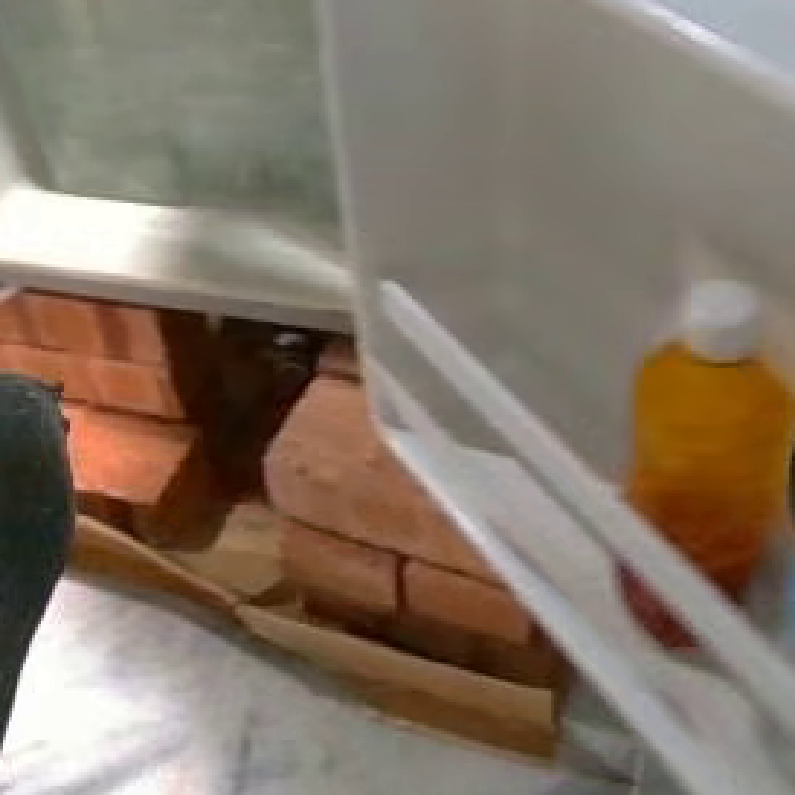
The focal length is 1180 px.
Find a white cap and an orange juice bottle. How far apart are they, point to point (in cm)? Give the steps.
White cap: at (723, 317), depth ≈ 46.5 cm
Orange juice bottle: at (709, 413), depth ≈ 48.0 cm
Difference across the image ≈ 3.8 cm
Depth difference = 48.0 - 46.5 = 1.5 cm
Distance = √(difference across the image² + depth difference²) = √(3.8² + 1.5²) = 4.1 cm
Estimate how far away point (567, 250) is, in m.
0.557
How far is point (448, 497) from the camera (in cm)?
64.6
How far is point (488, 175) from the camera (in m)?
0.565
